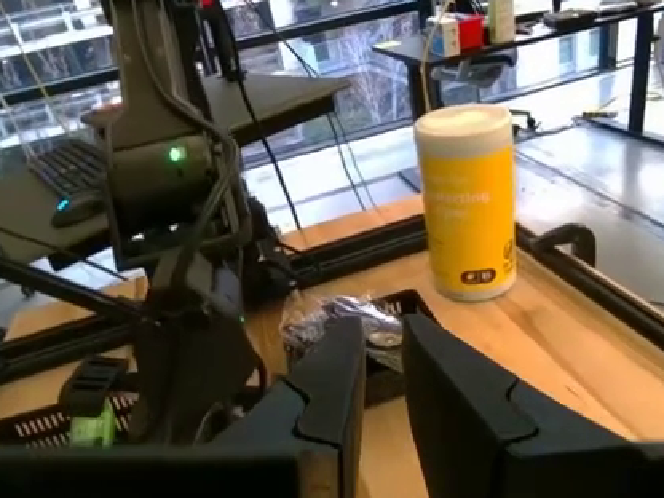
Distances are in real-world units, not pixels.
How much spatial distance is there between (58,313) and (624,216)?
235.1cm

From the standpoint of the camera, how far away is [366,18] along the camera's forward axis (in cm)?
351.5

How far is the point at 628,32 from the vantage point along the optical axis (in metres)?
3.73

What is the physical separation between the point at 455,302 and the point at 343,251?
200 mm

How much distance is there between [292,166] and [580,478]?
145.12 inches

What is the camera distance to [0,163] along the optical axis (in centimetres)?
341.7

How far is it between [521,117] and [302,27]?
1.59 meters

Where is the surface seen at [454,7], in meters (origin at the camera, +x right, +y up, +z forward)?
(0.610, 1.206, 2.548)

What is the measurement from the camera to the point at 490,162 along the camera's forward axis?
1.769 ft

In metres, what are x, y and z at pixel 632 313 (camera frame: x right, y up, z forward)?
(0.319, -0.068, 0.540)

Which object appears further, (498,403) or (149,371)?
(149,371)

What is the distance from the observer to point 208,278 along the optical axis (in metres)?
0.29

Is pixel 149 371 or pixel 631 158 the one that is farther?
pixel 631 158

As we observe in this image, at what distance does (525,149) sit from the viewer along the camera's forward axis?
3.23m

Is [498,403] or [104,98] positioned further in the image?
[104,98]

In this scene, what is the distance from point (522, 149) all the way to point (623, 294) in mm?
2905

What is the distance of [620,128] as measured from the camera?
3.14m

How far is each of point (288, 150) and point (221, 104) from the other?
253.3cm

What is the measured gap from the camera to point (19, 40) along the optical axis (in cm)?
317.2

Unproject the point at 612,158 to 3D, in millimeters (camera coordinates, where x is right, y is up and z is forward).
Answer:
(1575, 507, 2860)

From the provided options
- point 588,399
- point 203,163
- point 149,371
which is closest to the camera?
point 149,371

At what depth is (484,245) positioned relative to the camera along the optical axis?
0.59 metres

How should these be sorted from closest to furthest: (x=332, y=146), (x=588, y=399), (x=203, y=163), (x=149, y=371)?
(x=149, y=371) < (x=203, y=163) < (x=588, y=399) < (x=332, y=146)
